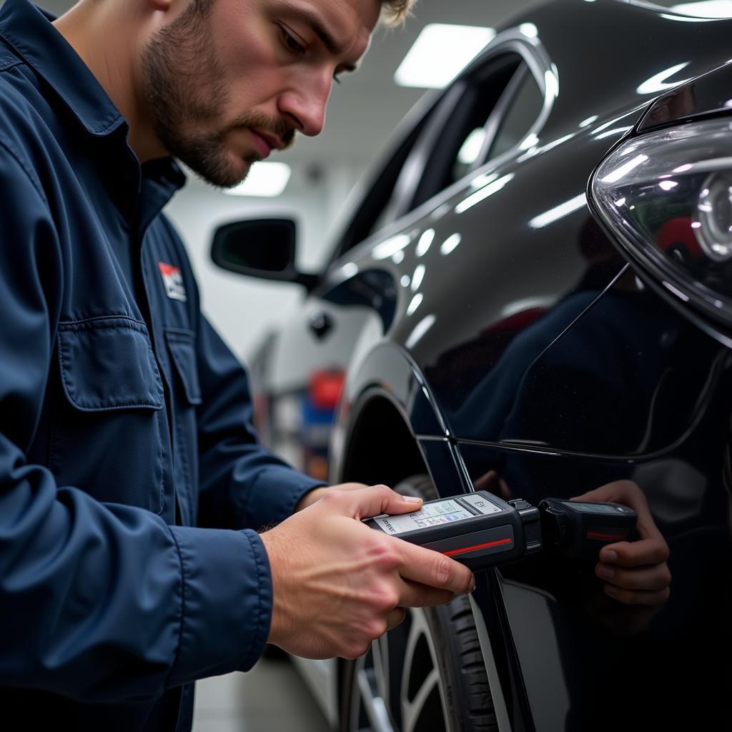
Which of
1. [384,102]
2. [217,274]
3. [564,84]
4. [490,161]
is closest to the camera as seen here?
[564,84]

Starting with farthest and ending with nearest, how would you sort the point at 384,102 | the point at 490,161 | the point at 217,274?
the point at 217,274 → the point at 384,102 → the point at 490,161

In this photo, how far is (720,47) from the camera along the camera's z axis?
2.13ft

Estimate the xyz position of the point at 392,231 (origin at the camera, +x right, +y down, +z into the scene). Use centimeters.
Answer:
(5, -25, 136)

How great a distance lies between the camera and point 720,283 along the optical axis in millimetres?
494

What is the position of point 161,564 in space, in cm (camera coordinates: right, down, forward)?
(-17, 16, 59)

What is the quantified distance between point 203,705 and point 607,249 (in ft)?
6.57

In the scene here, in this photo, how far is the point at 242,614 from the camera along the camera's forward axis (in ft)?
1.99

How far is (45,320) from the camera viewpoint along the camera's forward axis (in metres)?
0.64

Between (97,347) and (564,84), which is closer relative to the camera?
(97,347)

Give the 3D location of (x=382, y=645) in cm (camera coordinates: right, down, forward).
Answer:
(3, 43, 112)

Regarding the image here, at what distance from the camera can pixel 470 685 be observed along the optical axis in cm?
75

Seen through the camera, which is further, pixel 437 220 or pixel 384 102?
pixel 384 102

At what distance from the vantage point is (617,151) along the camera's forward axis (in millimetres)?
633

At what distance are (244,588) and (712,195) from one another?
476 mm

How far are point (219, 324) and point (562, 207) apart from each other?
8.15 m

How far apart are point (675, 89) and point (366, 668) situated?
3.26 feet

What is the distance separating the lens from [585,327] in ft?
2.00

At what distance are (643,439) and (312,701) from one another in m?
1.92

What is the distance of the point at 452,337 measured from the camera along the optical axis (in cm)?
81

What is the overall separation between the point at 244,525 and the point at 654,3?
896mm

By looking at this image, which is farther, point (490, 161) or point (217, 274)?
point (217, 274)

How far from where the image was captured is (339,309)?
1.52 metres
